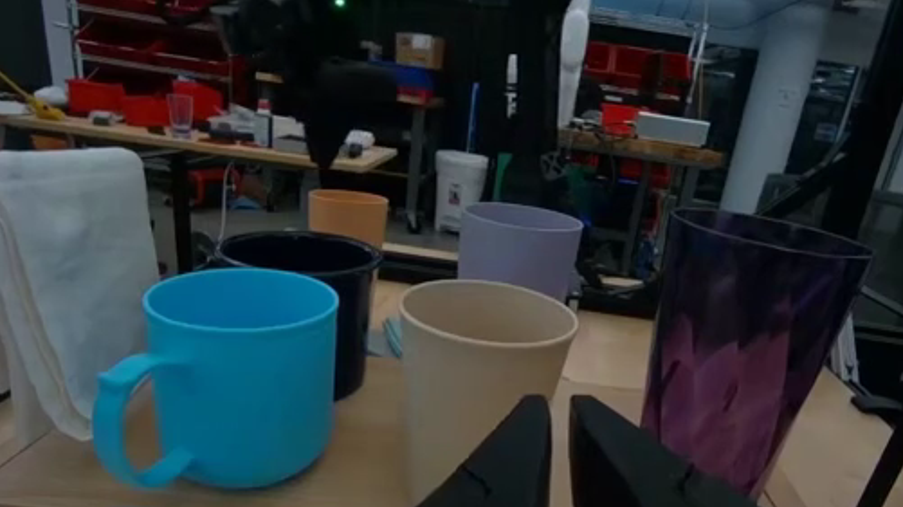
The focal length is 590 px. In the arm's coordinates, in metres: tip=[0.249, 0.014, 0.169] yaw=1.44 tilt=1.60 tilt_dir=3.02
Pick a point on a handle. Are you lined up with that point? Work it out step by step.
Handle: at (128, 372)
Spot straight below the gripper: below the image
Offset right in the image ≈ -0.157 m
Offset up in the image ≈ 0.113 m
Image right, in the arm's axes = (cos(yaw), sin(yaw)) = (cos(1.44), sin(1.44)) = (0.130, 0.991)
Image up, in the arm's axes = (-sin(yaw), cos(yaw)) = (-0.991, 0.130)
Move = offset right × image right + offset up × image up = -0.157 × (0.130, 0.991) + 0.113 × (-0.991, 0.130) = (-0.132, -0.141) m
Goal = tip + move = (0.249, 0.014) + (-0.132, -0.141) = (0.117, -0.127) m
Length of the move = √((-0.132)² + (-0.141)²) = 0.193 m
Lined up (within 0.02 m)? 0.193 ≥ 0.02, so no
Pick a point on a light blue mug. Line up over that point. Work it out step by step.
Light blue mug: at (237, 359)
Spot straight below the gripper: below the image
Offset right in the image ≈ -0.125 m
Offset up in the image ≈ 0.136 m
Image right, in the arm's axes = (cos(yaw), sin(yaw)) = (cos(1.44), sin(1.44)) = (0.130, 0.991)
Image up, in the arm's axes = (-sin(yaw), cos(yaw)) = (-0.991, 0.130)
Move = offset right × image right + offset up × image up = -0.125 × (0.130, 0.991) + 0.136 × (-0.991, 0.130) = (-0.151, -0.106) m
Goal = tip + move = (0.249, 0.014) + (-0.151, -0.106) = (0.098, -0.092) m
Length of the move = √((-0.151)² + (-0.106)²) = 0.184 m
Lined up to begin with (within 0.02 m)? 0.184 ≥ 0.02, so no
